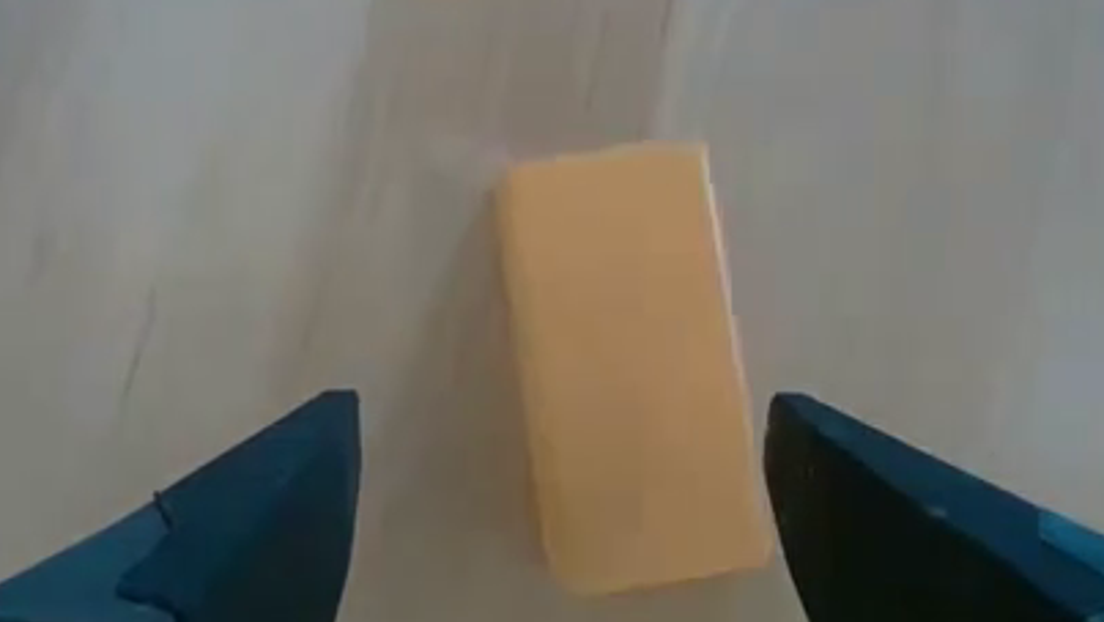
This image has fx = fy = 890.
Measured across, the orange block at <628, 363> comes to 3.3 cm.
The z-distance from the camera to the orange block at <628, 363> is 13.1 cm.
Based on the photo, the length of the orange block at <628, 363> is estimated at 6.4 cm.
